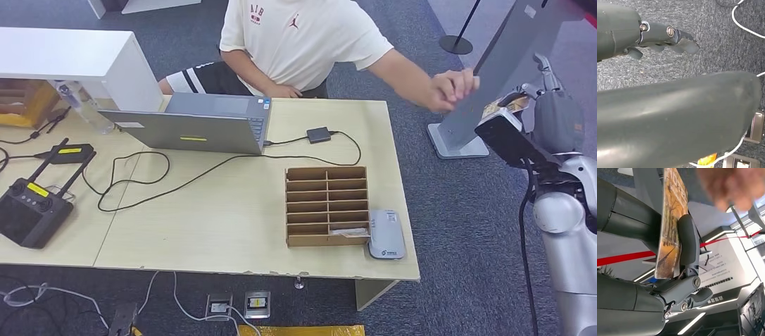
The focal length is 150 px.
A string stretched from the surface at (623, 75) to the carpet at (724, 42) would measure 35.3 centimetres.
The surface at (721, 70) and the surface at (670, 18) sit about 25.4 centimetres from each other.
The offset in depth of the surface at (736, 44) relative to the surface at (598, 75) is -7.3 centimetres.
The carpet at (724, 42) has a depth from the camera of 48.1 centimetres.
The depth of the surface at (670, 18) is 53.3 centimetres.
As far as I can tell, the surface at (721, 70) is 46.6 centimetres from the camera.
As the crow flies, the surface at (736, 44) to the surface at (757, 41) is 5.4 centimetres.
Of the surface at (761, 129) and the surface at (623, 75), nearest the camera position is the surface at (761, 129).
